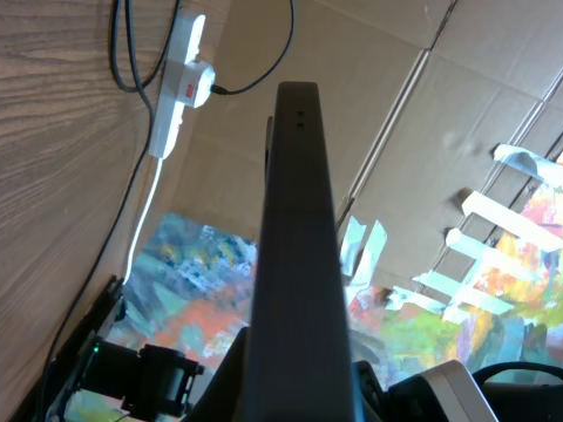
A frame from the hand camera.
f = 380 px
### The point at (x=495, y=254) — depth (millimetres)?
Around 1124 millimetres.

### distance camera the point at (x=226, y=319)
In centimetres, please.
Around 122.0 centimetres.

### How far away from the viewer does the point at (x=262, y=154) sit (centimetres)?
Around 96.6 centimetres.

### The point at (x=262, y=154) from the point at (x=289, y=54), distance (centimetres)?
Around 24.4 centimetres.

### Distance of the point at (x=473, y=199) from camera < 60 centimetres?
Nope.

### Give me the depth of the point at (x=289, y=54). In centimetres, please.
Around 86.4 centimetres.

